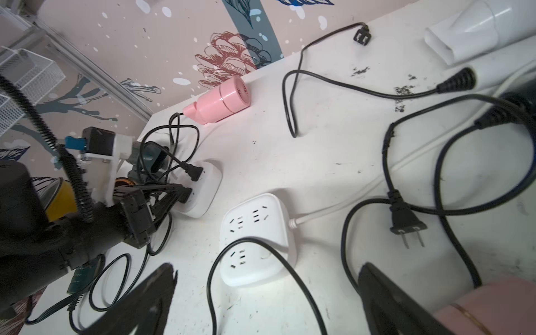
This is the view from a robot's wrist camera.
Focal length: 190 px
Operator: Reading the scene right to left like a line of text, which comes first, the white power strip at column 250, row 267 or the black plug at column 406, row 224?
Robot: The black plug.
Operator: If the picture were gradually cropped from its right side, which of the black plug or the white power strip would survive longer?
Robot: The white power strip.
